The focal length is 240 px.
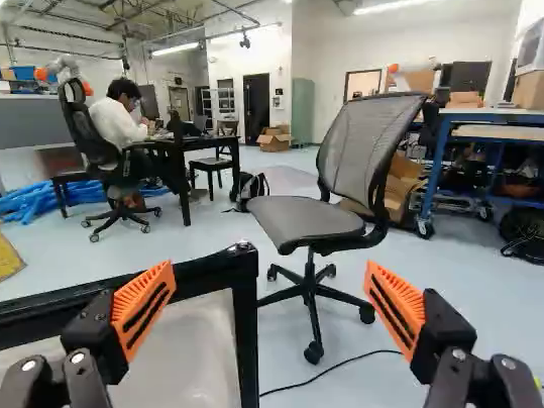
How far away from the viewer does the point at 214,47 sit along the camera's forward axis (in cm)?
695.0

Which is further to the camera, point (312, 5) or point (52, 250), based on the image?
point (312, 5)

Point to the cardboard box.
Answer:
(539, 92)

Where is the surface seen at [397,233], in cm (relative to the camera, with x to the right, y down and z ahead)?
(109.1, 26.3, 210.6)

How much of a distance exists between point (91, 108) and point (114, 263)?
1129 millimetres

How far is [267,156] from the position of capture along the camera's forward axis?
5.631 metres

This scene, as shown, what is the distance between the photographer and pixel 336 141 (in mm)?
1250

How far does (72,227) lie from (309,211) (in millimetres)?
2296

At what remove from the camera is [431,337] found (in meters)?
0.109

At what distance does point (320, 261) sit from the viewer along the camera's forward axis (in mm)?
1670

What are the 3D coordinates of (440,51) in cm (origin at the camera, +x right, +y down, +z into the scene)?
(353.2, -320.5, 510.6)

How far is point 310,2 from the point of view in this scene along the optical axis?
19.483 feet

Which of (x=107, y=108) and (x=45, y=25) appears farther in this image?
(x=45, y=25)

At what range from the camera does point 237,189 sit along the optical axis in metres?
2.760

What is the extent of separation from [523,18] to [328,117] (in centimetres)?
394.9

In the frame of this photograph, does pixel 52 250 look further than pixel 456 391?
Yes

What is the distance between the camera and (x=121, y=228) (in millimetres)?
2168

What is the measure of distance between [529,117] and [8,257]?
338.4 cm

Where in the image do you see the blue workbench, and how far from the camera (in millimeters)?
(502, 116), 1527 millimeters
